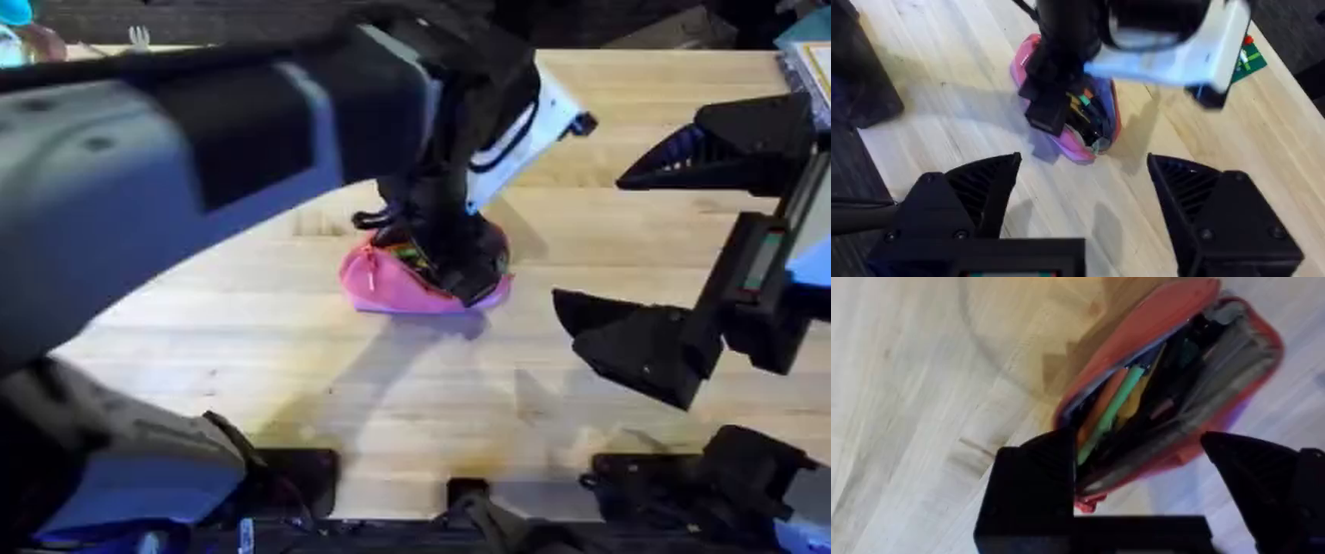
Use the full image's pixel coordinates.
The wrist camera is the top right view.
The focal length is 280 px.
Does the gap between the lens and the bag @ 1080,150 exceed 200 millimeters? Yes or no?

Yes.

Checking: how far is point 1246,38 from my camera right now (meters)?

It's about 0.593 meters away.

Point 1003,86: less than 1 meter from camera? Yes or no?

Yes.

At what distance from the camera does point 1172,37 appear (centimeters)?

Maybe 23.2 centimeters.

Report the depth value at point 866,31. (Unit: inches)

Depth: 18.0 inches.

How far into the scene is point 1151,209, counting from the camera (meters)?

It's roughly 0.477 meters from the lens.

